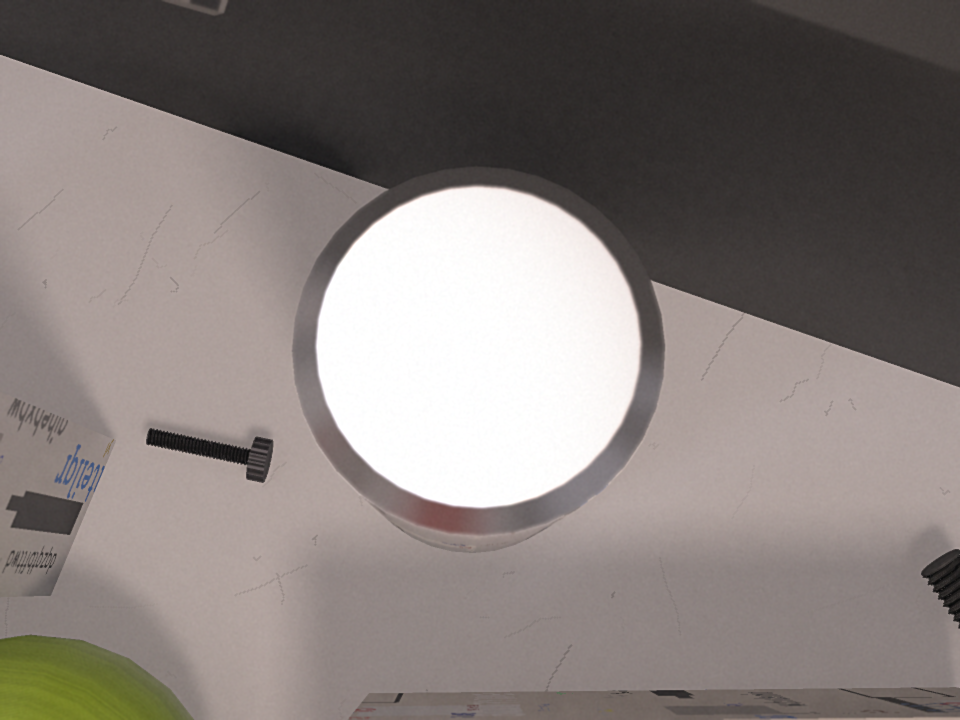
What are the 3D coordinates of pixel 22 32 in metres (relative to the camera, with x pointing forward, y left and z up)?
(0.343, 0.096, 0.069)

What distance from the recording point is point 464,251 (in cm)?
23.0

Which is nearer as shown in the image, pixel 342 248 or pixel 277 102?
pixel 342 248

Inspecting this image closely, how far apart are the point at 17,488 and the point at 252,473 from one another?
6.4 centimetres

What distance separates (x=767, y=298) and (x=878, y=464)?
0.048 m

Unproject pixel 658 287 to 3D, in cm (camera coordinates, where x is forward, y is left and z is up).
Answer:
(36.6, -4.0, 1.6)

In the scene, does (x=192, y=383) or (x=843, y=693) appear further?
(x=192, y=383)

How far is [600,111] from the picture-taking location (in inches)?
10.26

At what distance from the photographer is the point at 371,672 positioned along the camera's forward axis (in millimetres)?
354

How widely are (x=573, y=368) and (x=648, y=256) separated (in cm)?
12.1

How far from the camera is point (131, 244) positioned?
0.366 m

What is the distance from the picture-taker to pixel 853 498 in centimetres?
36.1

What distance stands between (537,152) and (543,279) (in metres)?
0.072

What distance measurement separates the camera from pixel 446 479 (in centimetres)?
22.6

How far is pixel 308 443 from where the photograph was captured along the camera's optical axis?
36.1 cm

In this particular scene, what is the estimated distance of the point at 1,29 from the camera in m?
0.347

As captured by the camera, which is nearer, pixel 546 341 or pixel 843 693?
pixel 546 341
